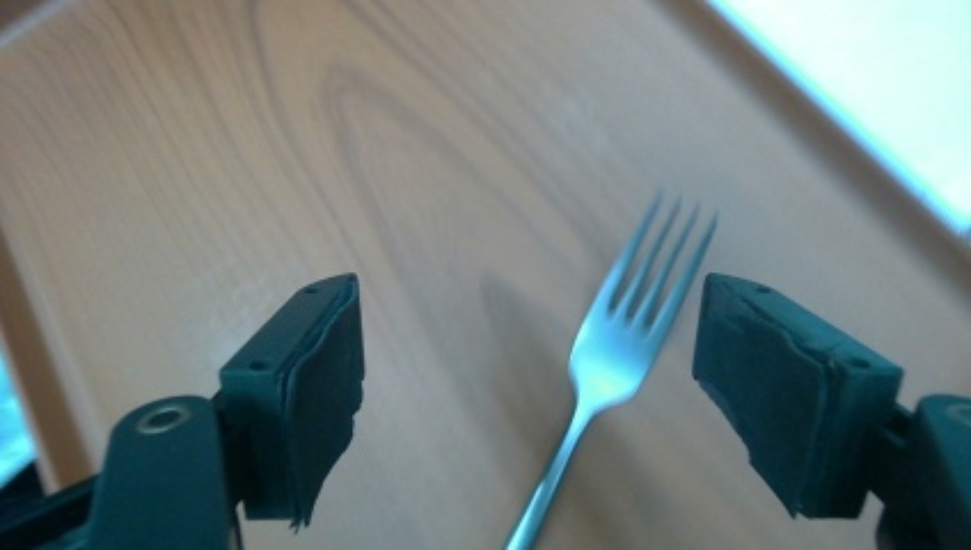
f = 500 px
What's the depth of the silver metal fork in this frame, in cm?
15.7 centimeters.
